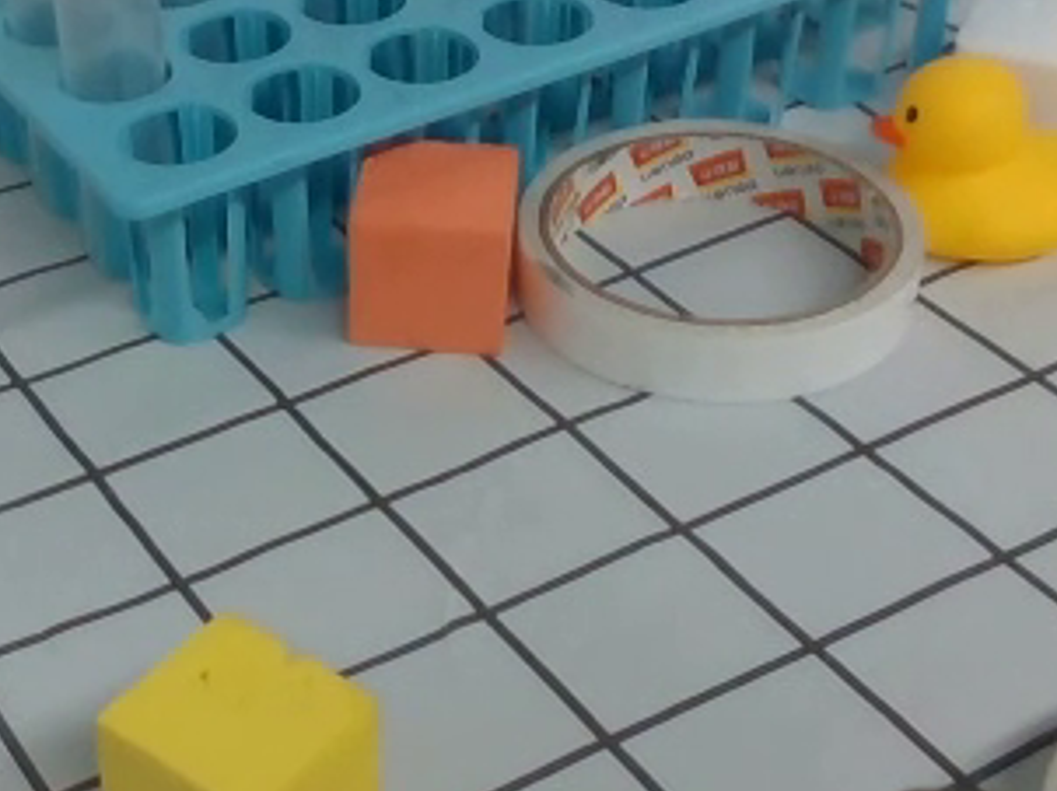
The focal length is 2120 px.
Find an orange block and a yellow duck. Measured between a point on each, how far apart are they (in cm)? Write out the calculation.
Orange block: pixel (432, 208), depth: about 47.9 cm
Yellow duck: pixel (1006, 190), depth: about 50.5 cm
Gap across the image: about 13.8 cm
Depth gap = 50.5 - 47.9 = 2.6 cm
Total distance = sqrt(gap across the image^2 + depth gap^2) = sqrt(13.8^2 + 2.6^2) = 14.0 cm
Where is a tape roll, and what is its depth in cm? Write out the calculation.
Pixel: (726, 362)
Opposite edges: (519, 262), (922, 262)
Apparent size = 922 - 519 = 403 px
Actual size: about 9.1 cm
Distance from the camera = focal length * actual size / apparent size = 2120 * 9.1 / 403 = 47.9 cm
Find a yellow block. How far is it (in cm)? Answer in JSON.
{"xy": [236, 750], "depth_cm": 34.7}
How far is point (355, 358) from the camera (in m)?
0.495
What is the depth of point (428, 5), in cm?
52.5
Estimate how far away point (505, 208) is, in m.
0.480
